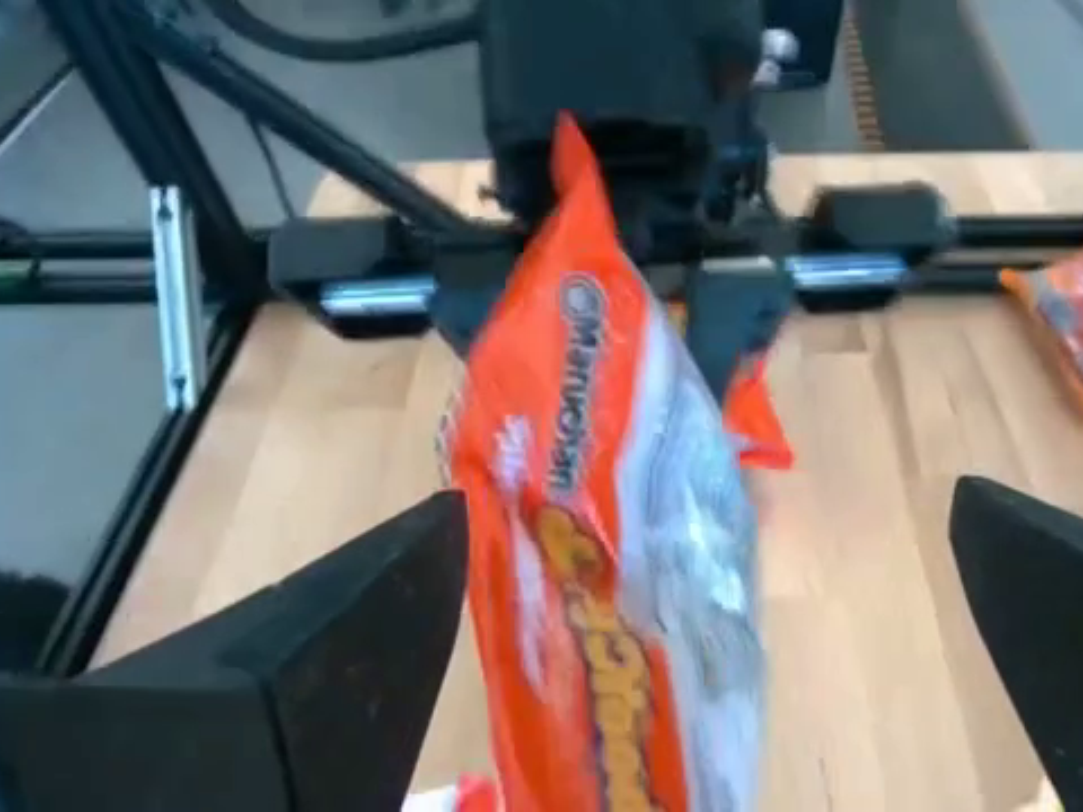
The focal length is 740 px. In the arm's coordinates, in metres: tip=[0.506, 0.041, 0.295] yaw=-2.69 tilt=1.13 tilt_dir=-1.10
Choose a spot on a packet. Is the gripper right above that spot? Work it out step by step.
Packet: at (596, 589)
Where the gripper would land: (701, 582)
Gap right in the image ≈ -0.017 m
Gap up in the image ≈ -0.002 m
Image right, in the arm's axes = (cos(yaw), sin(yaw)) = (cos(-2.69), sin(-2.69)) = (-0.900, -0.436)
Image up, in the arm's axes = (-sin(yaw), cos(yaw)) = (0.436, -0.900)
Move = gap right · image right + gap up · image up = -0.017 · (-0.900, -0.436) + (-0.002) · (0.436, -0.900) = (0.014, 0.009) m
Target = tip + move = (0.506, 0.041) + (0.014, 0.009) = (0.520, 0.050) m
Length of the move = √(0.014² + 0.009²) = 0.017 m
Lined up (within 0.02 m)? 0.017 < 0.02, so yes
